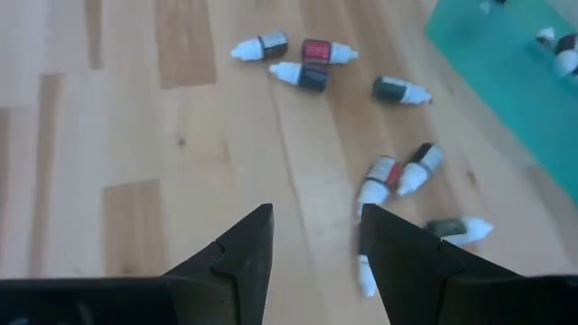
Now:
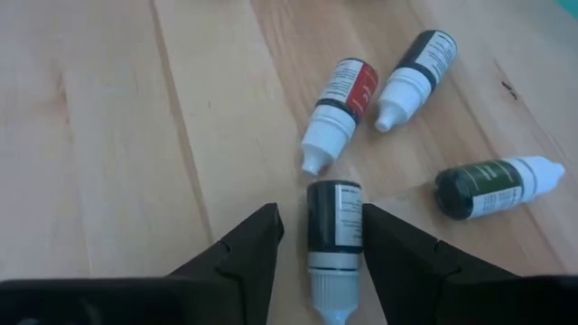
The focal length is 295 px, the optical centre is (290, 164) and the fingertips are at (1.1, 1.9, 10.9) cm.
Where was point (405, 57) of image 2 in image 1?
[415, 156]
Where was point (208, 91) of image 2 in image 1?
[308, 165]
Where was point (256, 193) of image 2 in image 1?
[330, 224]
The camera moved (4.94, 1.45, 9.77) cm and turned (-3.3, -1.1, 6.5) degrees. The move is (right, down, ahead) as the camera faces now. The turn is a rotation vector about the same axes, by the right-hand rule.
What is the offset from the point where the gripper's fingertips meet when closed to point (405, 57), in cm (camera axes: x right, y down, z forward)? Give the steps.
In image 1: (415, 156)
Lens distortion: small
Corrected for the turn = (415, 156) rotated by (3.3, 1.1, -6.5) degrees = (420, 124)
Shift in y = 124 - 57 = 67 px
Pixels from centre = 124 - 164 = -40 px
Depth = (focal length · move down - pixels from centre · move ahead) / shift = (295 · 1.45 - (-40) · 9.77) / 67 = (427.75 - (-390.8)) / 67 = 818.55 / 67 = 12.2 cm
Right of the camera = (x - centre x) · depth / focal length = (405 - 290) · 12.2 / 295 = 4.8 cm
Down from the camera = (y - centre y) · depth / focal length = (57 - 164) · 12.2 / 295 = -4.4 cm
From the fingertips = (right, down, depth) - fingertips = (4.8, -4.4, 12.2) - (1.1, 1.9, 10.9) = (3.7, -6.3, 1.3) cm
Between the fingers? no
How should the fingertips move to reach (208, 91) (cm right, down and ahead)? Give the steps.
In image 1: (308, 165)
Lens distortion: small
Corrected for the turn = (308, 165) rotated by (3.3, 1.1, -6.5) degrees = (313, 146)
Shift in x = 313 - 208 = 105 px
Pixels from centre = 313 - 290 = 23 px
Depth = (focal length · move right - pixels from centre · move ahead) / shift = (295 · 4.94 - 23 · 9.77) / 105 = (1457.3 - 224.71) / 105 = 1232.59 / 105 = 11.7 cm
Right of the camera = (x - centre x) · depth / focal length = (208 - 290) · 11.7 / 295 = -3.3 cm
Down from the camera = (y - centre y) · depth / focal length = (91 - 164) · 11.7 / 295 = -2.9 cm
From the fingertips = (right, down, depth) - fingertips = (-3.3, -2.9, 11.7) - (1.1, 1.9, 10.9) = (-4.4, -4.8, 0.8) cm
Between the fingers? no
